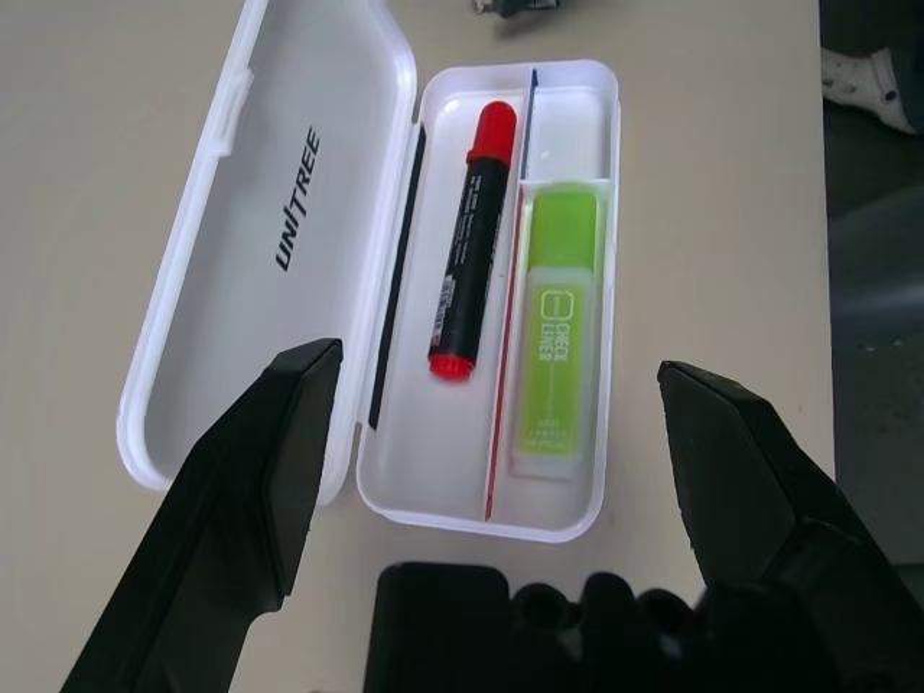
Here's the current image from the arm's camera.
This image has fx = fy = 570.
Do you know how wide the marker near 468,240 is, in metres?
approximately 0.017 m
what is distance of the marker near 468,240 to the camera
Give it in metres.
approximately 0.226 m
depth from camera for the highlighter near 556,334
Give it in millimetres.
approximately 209 mm
